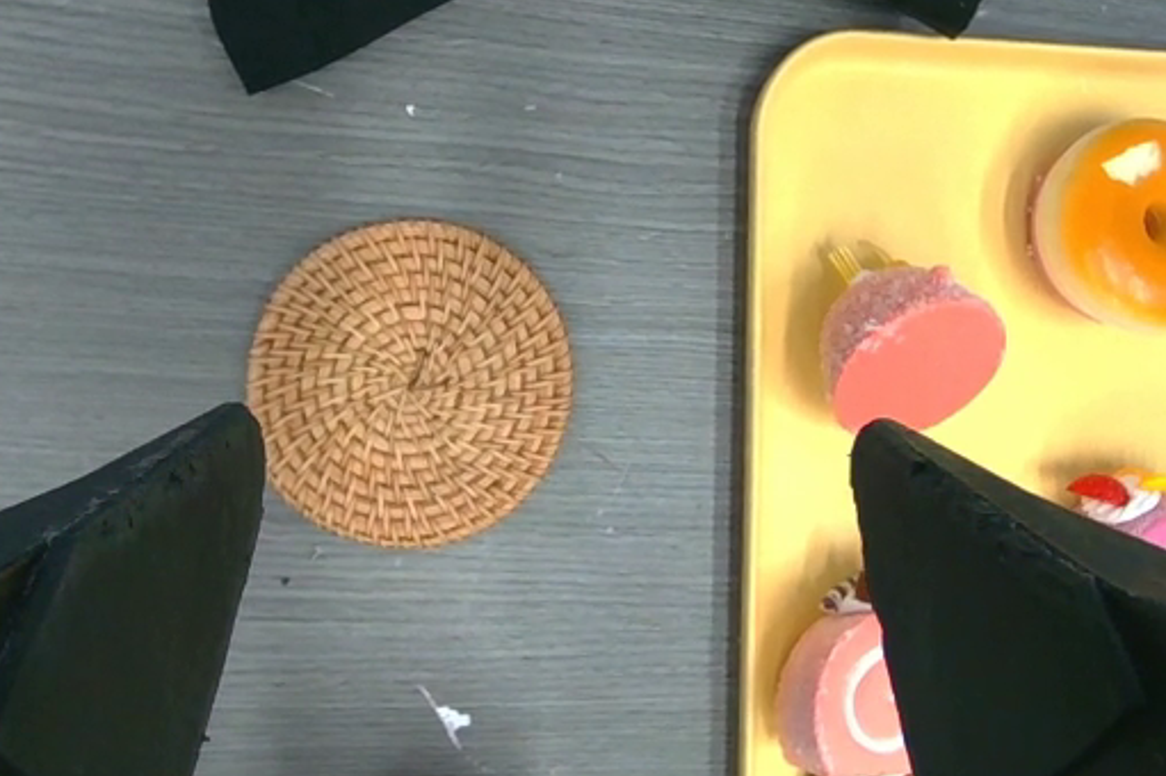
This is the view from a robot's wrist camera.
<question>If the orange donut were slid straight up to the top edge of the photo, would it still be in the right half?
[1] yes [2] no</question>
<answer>1</answer>
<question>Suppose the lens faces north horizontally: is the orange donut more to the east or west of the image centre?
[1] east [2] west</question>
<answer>1</answer>
